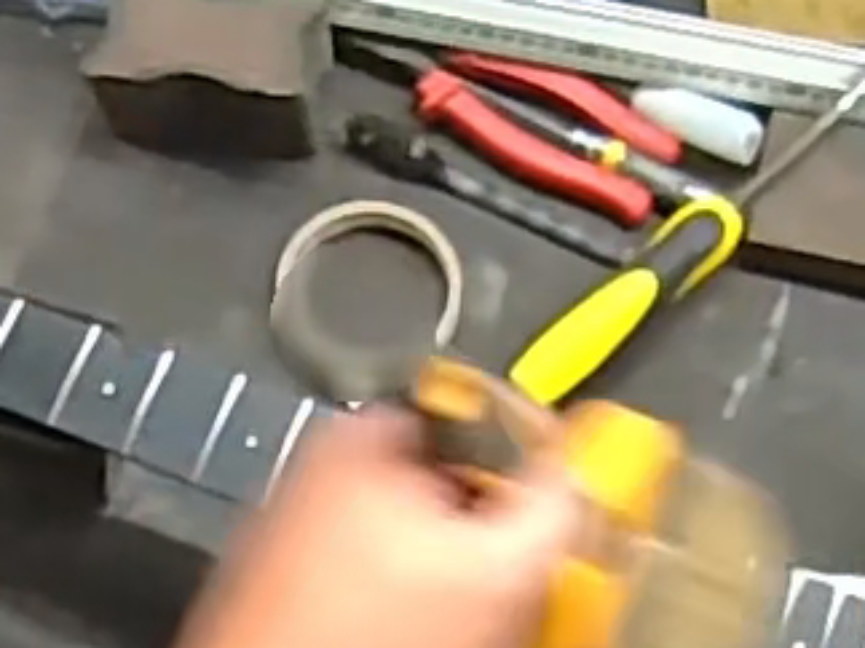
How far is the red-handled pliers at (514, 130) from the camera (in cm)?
79.5
